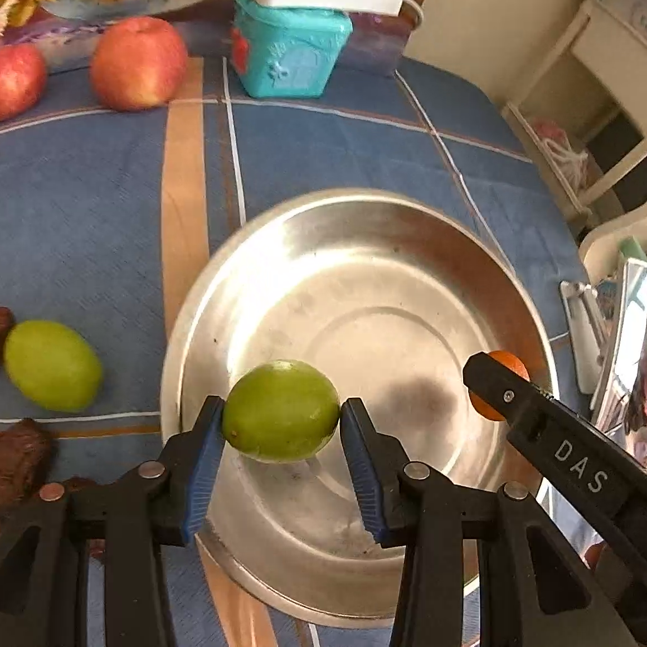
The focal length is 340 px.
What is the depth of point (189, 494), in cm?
6.8
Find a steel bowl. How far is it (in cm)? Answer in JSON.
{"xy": [362, 234], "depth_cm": 19.0}
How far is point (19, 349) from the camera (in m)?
0.12
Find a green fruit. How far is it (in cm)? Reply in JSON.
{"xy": [281, 410], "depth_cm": 10.2}
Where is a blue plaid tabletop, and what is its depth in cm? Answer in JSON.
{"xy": [62, 213], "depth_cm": 16.8}
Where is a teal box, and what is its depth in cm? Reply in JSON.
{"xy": [287, 51], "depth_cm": 19.7}
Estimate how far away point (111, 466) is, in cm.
13.6
